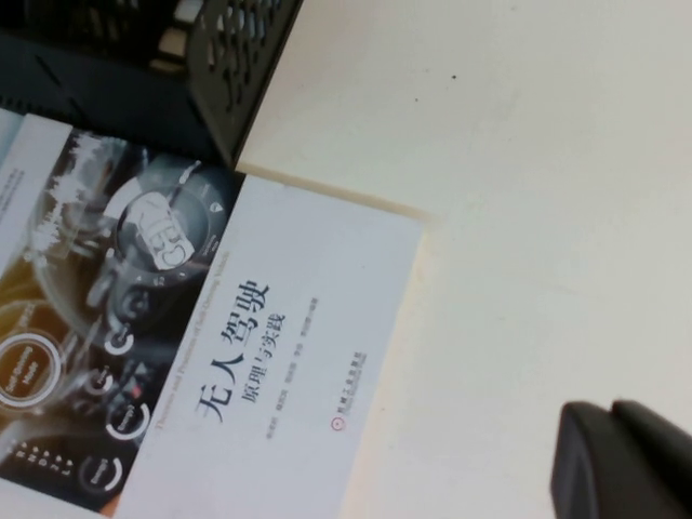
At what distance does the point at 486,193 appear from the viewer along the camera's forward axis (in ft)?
1.206

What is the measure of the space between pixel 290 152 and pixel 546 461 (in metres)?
0.216

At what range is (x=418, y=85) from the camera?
0.391 metres

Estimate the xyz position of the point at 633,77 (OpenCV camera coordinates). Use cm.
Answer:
(16.9, -11.5, 38.7)

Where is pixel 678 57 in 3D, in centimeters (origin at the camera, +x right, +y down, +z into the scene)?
(19.7, -12.8, 39.0)

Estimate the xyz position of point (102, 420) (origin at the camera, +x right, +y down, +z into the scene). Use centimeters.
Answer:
(-12.1, 7.3, 33.1)

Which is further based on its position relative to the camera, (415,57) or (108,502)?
(415,57)

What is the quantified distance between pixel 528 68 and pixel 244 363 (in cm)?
23.8

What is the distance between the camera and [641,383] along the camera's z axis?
1.091 ft

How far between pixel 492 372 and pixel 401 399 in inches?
1.92

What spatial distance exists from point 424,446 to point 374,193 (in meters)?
0.140

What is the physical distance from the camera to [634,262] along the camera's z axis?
0.352 meters

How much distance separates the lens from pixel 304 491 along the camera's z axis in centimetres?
31.6

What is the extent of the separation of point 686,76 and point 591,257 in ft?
0.426

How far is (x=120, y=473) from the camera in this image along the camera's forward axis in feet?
1.061

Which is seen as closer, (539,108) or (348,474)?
(348,474)

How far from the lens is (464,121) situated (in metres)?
0.382

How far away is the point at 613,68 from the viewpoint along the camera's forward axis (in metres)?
0.389

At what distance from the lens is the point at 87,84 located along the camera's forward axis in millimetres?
328

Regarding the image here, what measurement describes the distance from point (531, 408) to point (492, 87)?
0.187 meters

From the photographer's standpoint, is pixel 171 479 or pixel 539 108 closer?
pixel 171 479
